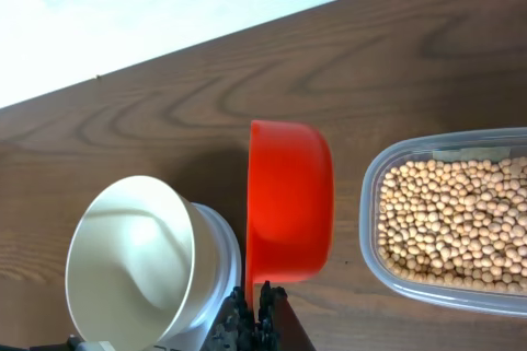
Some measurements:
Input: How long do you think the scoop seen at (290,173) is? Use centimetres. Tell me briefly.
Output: Somewhere around 4.8 cm.
